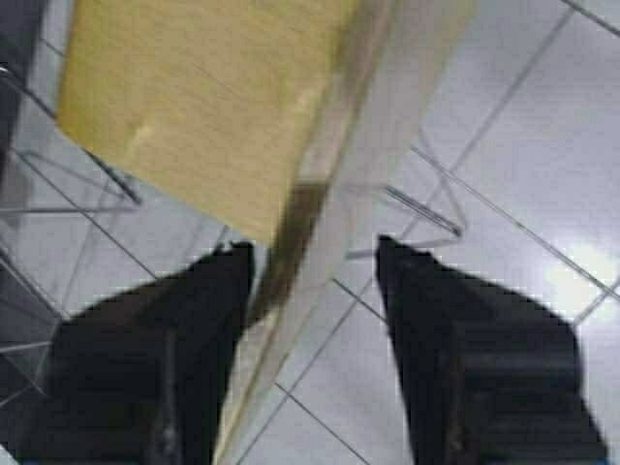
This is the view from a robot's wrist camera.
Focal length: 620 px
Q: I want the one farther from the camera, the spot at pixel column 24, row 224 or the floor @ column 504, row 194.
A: the spot at pixel column 24, row 224
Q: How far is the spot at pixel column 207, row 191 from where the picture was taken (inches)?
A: 25.5 in
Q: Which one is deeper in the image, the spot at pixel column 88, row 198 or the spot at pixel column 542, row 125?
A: the spot at pixel column 88, row 198
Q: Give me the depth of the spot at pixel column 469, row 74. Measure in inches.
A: 36.1 in
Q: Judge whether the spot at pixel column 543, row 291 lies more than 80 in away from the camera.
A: nope
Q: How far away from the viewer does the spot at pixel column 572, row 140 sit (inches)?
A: 34.9 in
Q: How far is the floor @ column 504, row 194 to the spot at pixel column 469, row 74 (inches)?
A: 7.5 in
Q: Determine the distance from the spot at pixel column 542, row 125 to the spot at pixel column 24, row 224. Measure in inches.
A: 46.4 in
